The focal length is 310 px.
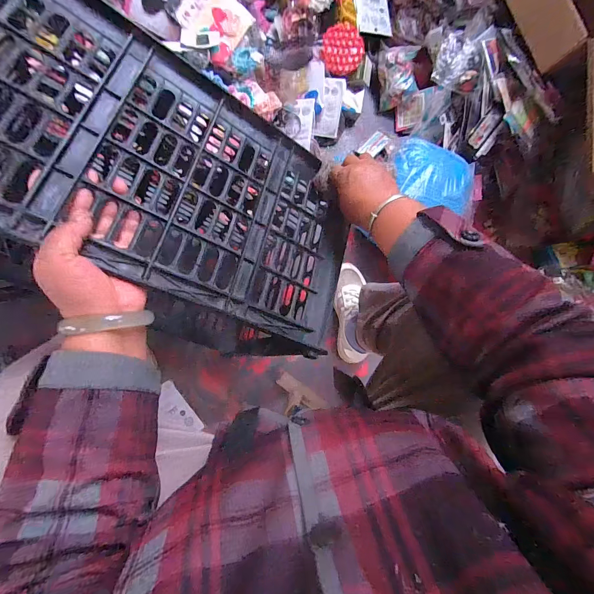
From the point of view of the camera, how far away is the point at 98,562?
0.22 m

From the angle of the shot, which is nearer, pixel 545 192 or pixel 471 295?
pixel 471 295

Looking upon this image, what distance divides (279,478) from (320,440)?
39mm

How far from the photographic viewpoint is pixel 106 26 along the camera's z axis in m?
0.33

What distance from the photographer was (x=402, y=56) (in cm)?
78.1

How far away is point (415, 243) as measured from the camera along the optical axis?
32.4cm

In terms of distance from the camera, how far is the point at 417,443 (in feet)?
0.71

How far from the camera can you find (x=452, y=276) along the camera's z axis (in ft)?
0.98

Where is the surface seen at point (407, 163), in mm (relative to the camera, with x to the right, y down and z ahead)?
(235, -284, 662)

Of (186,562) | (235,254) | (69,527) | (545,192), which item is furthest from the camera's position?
(545,192)

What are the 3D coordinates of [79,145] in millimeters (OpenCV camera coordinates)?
(-208, -146, 298)

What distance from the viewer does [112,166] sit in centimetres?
31.2

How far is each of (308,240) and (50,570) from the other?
38.7 centimetres

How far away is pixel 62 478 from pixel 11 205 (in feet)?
0.73

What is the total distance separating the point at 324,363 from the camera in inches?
31.25

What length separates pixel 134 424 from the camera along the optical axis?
0.27 metres

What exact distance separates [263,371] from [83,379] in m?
0.55

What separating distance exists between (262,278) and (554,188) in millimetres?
961

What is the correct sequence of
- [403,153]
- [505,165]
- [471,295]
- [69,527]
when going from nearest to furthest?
1. [69,527]
2. [471,295]
3. [403,153]
4. [505,165]

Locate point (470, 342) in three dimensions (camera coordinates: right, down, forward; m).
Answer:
(0.161, 0.042, 0.288)

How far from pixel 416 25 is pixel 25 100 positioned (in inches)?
36.59

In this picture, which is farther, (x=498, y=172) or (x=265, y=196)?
(x=498, y=172)

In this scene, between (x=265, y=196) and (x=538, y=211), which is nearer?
(x=265, y=196)
